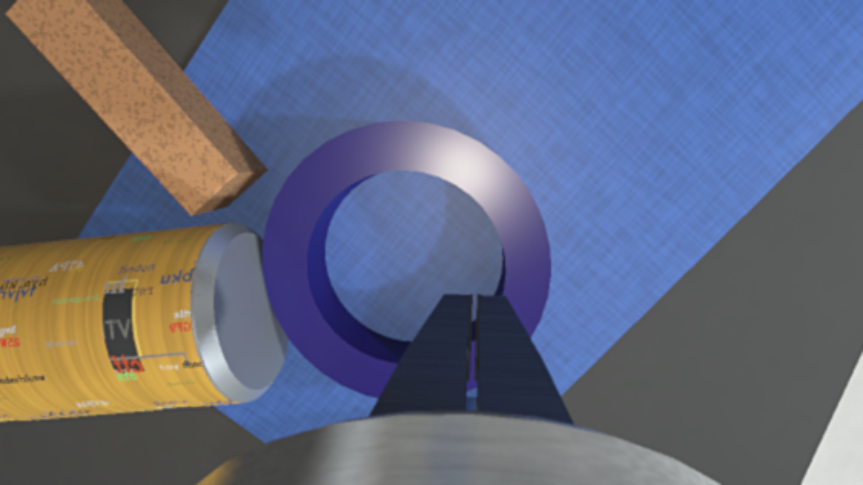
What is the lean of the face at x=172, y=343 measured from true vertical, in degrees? 87
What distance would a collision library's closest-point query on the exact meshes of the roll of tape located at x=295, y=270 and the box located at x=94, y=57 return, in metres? 0.014
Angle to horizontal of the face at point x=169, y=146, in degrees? 0
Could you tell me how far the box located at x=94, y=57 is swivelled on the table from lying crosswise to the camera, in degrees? 51
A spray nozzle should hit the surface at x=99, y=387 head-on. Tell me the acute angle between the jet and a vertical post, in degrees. 22
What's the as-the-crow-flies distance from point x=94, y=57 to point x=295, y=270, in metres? 0.097
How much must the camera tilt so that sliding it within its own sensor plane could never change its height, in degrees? 12
